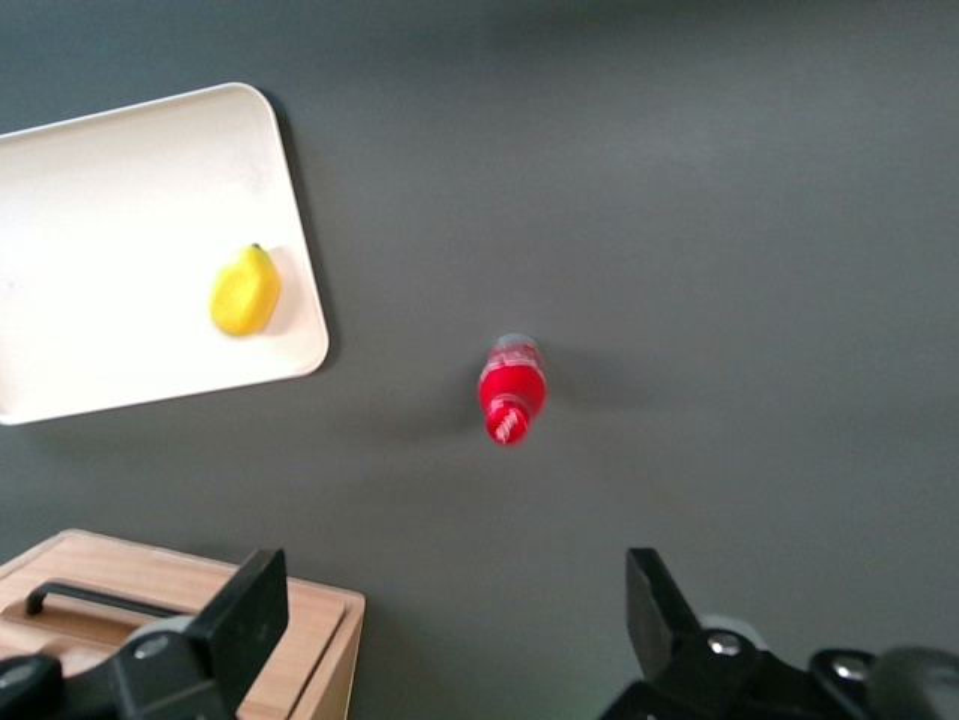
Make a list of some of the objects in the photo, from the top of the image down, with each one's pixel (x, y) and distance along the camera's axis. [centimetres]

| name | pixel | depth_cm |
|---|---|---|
| white tray | [117, 227] | 52.4 |
| yellow pear | [244, 294] | 48.9 |
| red bottle | [511, 384] | 41.0 |
| wooden box | [309, 674] | 52.4 |

